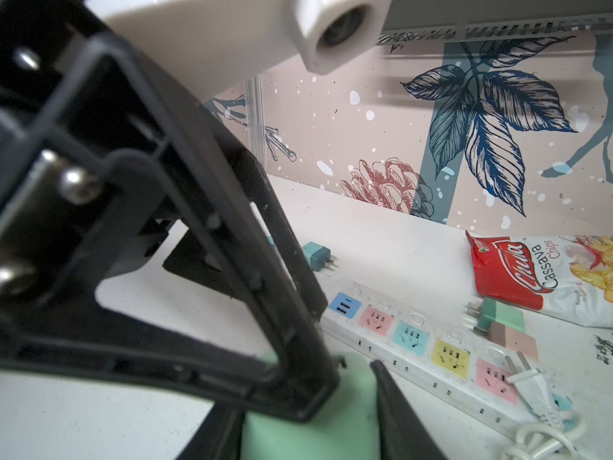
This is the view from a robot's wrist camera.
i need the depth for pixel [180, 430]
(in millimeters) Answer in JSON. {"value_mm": 246}
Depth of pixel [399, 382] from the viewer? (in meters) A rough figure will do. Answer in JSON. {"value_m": 0.28}
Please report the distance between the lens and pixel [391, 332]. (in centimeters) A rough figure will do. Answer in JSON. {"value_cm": 30}
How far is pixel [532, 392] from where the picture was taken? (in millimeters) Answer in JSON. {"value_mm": 222}
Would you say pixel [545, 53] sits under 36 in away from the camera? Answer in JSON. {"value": true}
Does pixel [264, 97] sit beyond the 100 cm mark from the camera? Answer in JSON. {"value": false}
